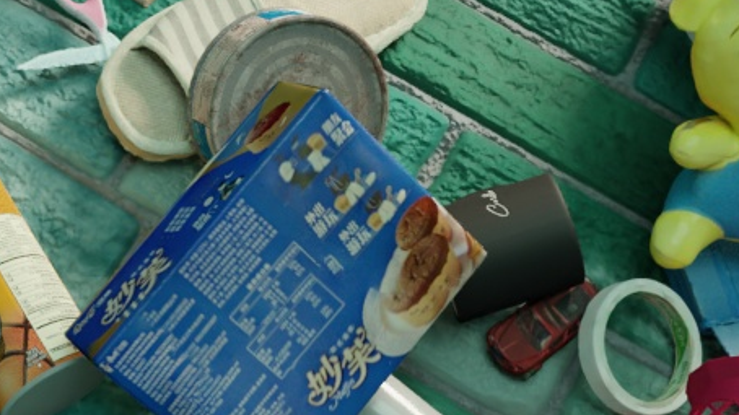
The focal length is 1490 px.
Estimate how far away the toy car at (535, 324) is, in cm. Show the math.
Edges: (492, 360), (597, 290)
Physical size ≈ 8.6 cm
Size in pixels = √((597 − 492)² + (360 − 290)²) = 126 px
Depth = focal length × physical size / size in pixels = 1490 × 8.6 / 126 = 101.7 cm
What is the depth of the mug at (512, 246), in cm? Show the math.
Edges: (453, 299), (584, 260)
Physical size ≈ 9.2 cm
Size in pixels = √((584 − 453)² + (299 − 260)²) = 137 px
Depth = focal length × physical size / size in pixels = 1490 × 9.2 / 137 = 100.1 cm
